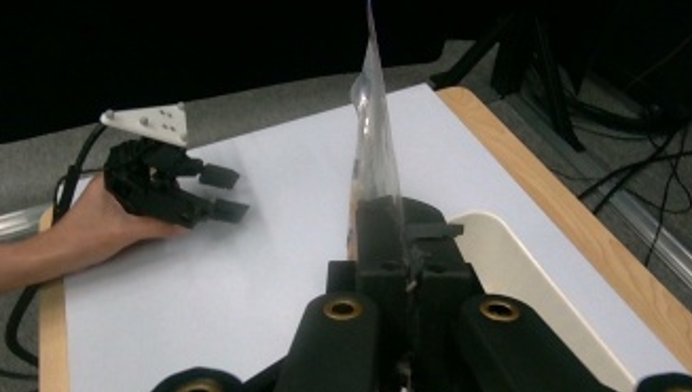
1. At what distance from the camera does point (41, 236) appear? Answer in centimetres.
Its depth is about 42.8 cm.
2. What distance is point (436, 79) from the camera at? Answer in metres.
1.747 m.
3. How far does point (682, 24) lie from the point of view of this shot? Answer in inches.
Estimated at 49.6 in.
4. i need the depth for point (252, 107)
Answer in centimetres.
Its depth is about 160.5 cm.
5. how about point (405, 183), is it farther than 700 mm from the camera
no
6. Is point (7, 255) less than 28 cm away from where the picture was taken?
no
